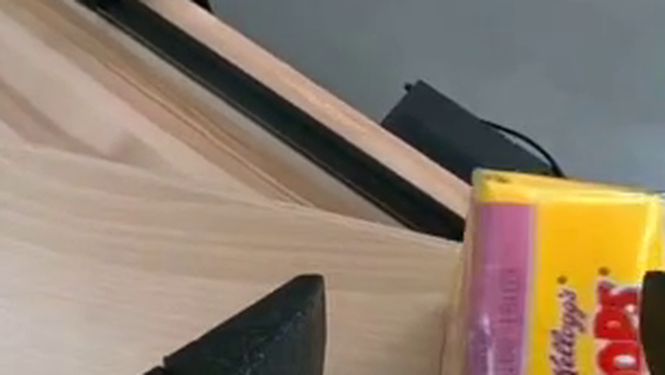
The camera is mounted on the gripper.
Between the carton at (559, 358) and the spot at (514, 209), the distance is 3.2cm.
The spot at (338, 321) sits 26.3cm from the camera.
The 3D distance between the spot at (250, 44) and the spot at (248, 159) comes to 8.2cm.
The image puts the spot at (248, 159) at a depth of 45.8cm.
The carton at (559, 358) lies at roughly 12.8cm from the camera.
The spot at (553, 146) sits 134.7cm from the camera.
